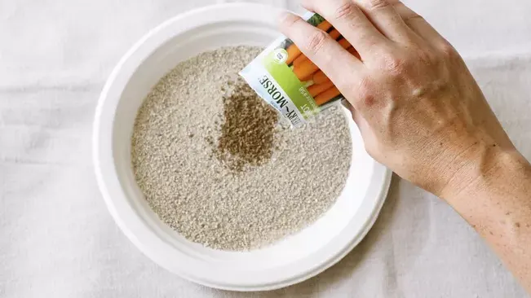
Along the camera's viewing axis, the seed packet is 27.7 in out.
